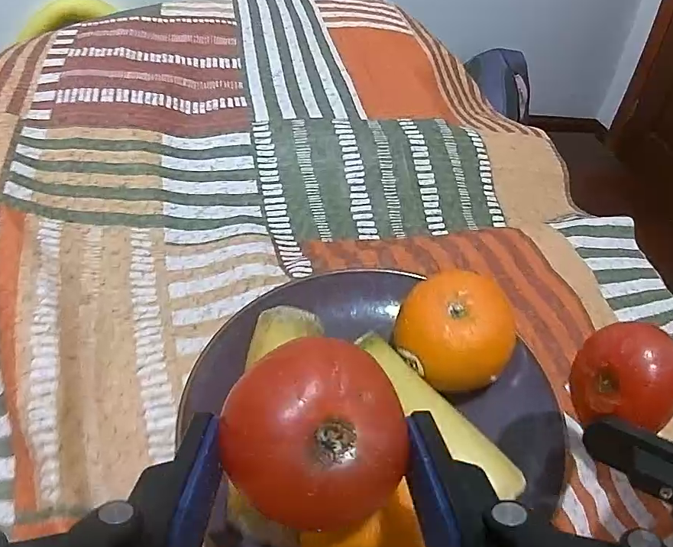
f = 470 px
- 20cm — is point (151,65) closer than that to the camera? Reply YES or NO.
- NO
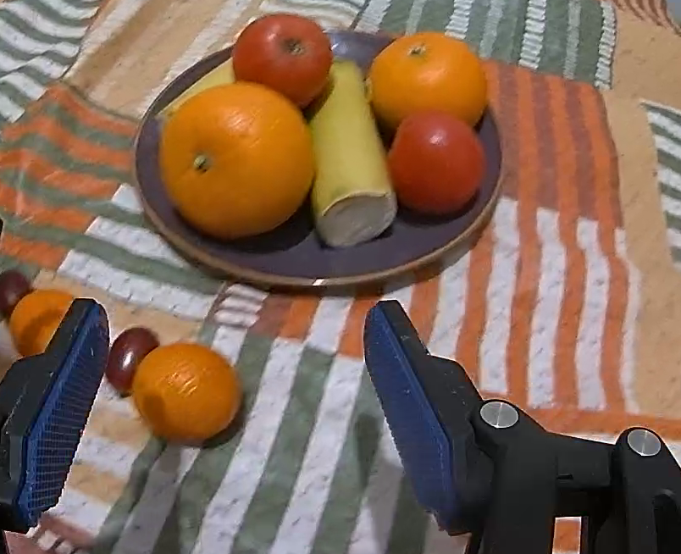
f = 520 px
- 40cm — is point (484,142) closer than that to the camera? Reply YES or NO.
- YES
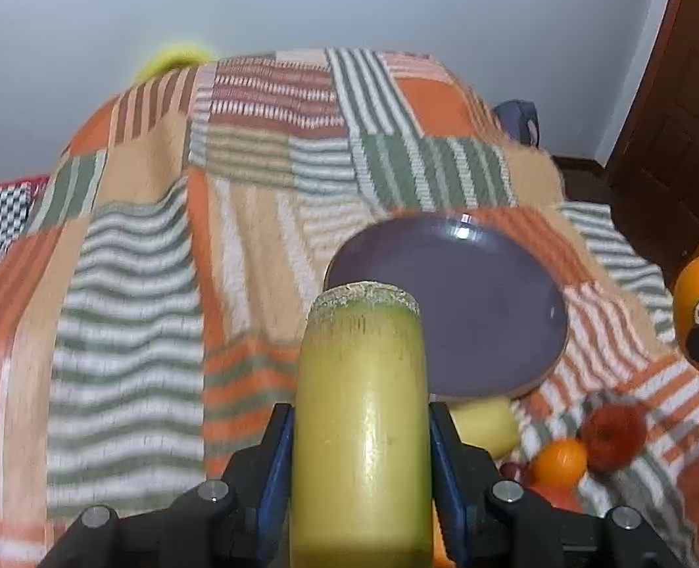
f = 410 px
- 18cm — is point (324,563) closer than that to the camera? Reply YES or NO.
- YES
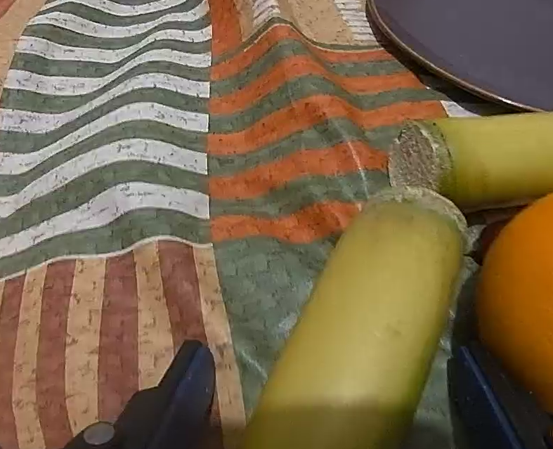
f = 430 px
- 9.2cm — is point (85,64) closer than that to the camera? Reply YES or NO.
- NO
